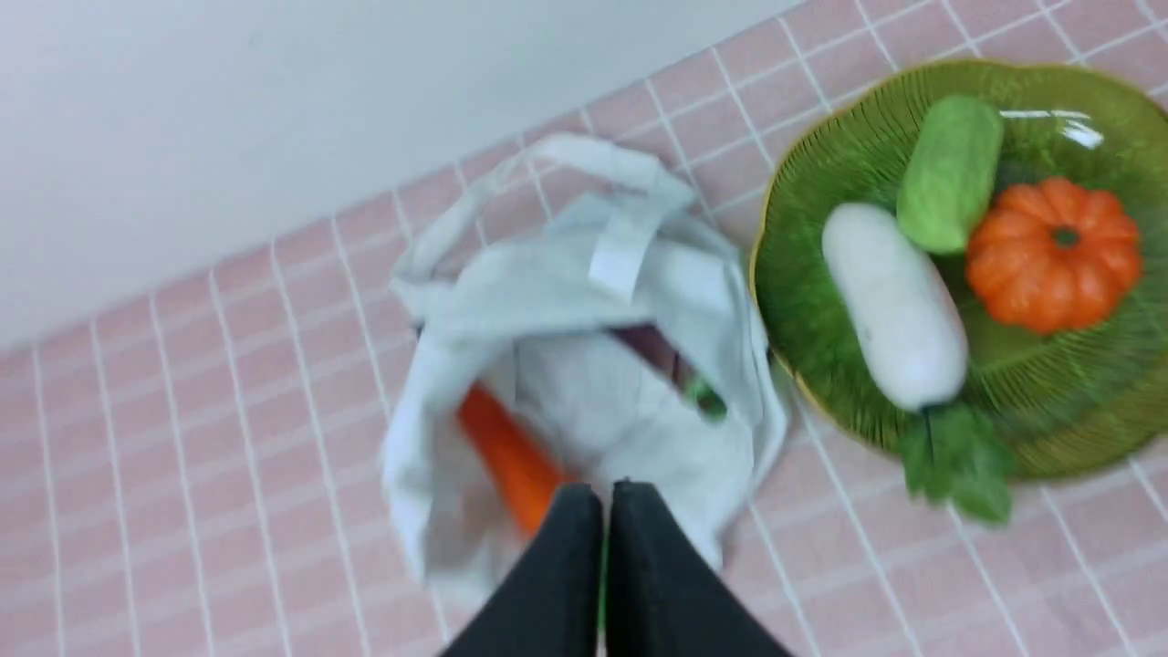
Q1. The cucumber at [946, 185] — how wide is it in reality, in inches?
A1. Approximately 1.7 inches.

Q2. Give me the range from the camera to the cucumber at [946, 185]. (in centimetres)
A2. Close to 41.8 centimetres.

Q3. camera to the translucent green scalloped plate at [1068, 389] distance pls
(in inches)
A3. It's about 17.3 inches away.

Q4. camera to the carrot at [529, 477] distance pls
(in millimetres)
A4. Around 428 millimetres.

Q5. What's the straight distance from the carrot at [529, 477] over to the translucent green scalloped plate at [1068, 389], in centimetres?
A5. Roughly 29.0 centimetres in a straight line.

